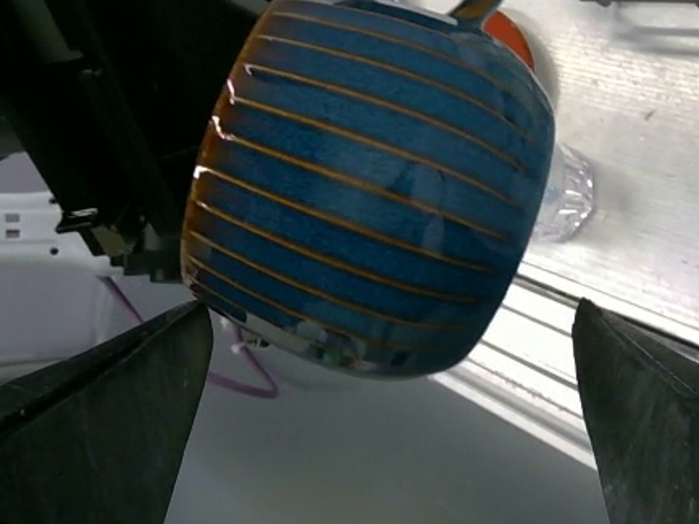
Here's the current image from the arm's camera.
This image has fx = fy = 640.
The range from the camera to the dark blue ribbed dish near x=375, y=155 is 10.8 centimetres.
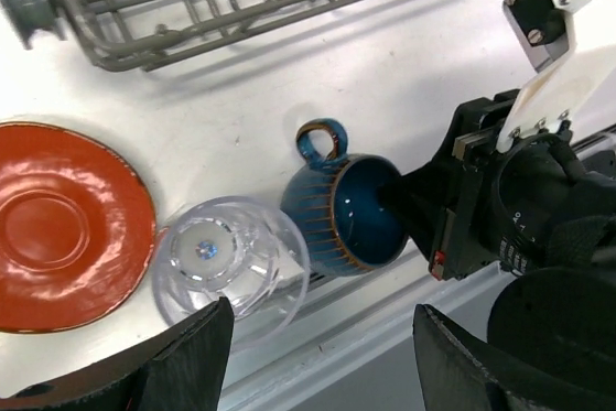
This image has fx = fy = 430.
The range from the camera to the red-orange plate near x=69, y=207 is 25.2 centimetres.
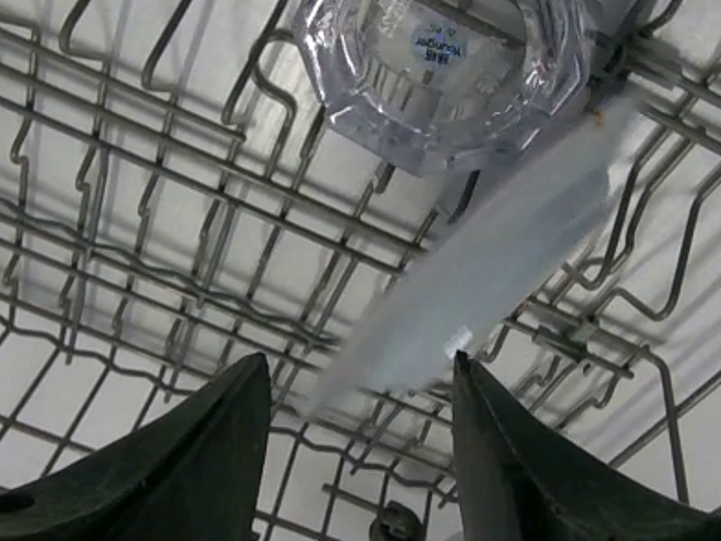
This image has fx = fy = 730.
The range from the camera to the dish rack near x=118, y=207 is 33.4 centimetres.
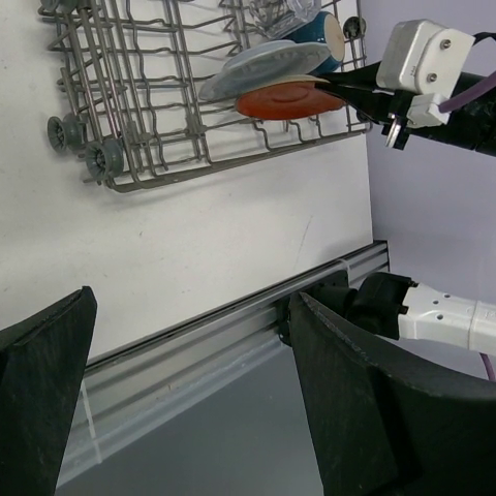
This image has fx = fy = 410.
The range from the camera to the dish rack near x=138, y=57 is 41.9 centimetres.
